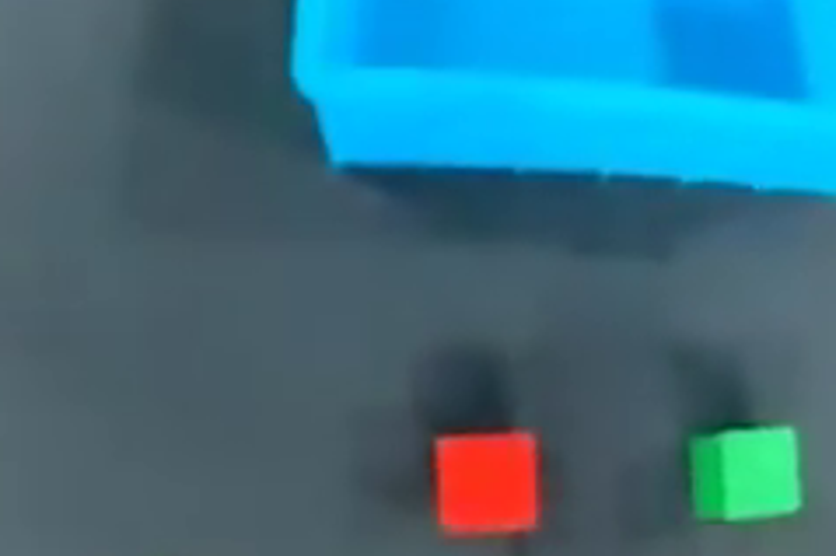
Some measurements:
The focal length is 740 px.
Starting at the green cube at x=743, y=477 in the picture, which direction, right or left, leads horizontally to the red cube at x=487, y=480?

left

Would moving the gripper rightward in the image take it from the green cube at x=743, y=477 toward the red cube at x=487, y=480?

no

